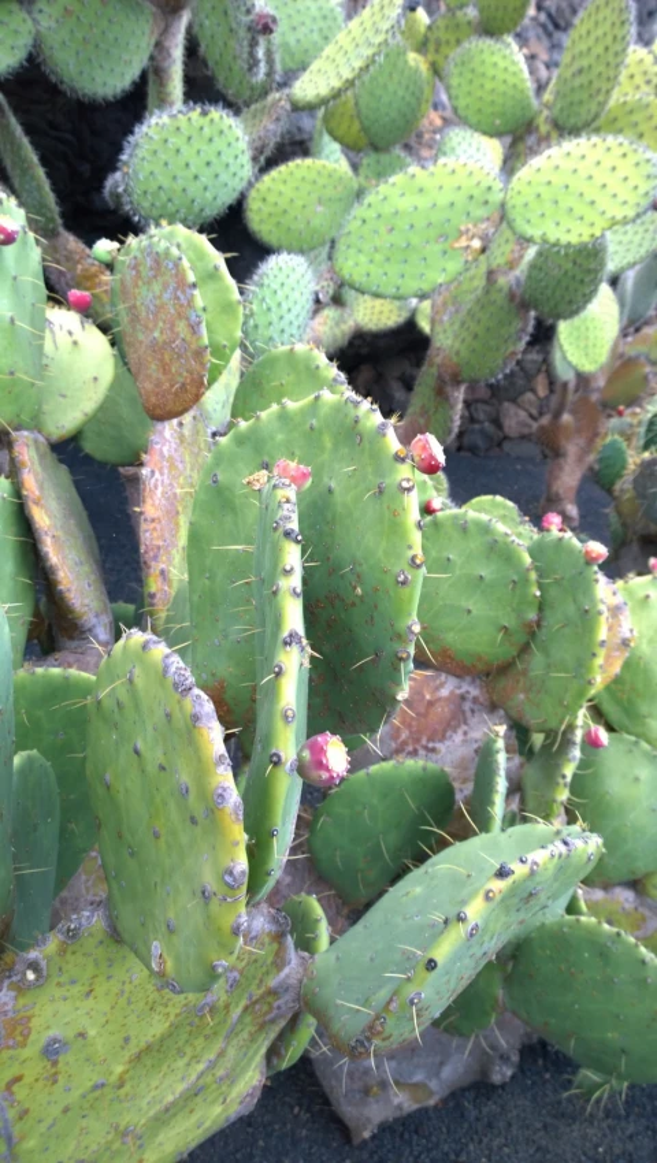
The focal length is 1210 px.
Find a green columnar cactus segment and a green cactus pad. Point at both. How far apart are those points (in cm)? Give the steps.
Green columnar cactus segment: at (277, 687), depth ≈ 84.4 cm
Green cactus pad: at (166, 814), depth ≈ 84.6 cm
Offset across the image ≈ 11.8 cm
Depth offset = 84.6 - 84.4 = 0.2 cm
Straight-line distance = sqrt(offset across the image^2 + depth offset^2) = sqrt(11.8^2 + 0.2^2) = 11.8 cm
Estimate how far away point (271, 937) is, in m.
1.064
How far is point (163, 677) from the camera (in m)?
0.818
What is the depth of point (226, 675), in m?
1.140
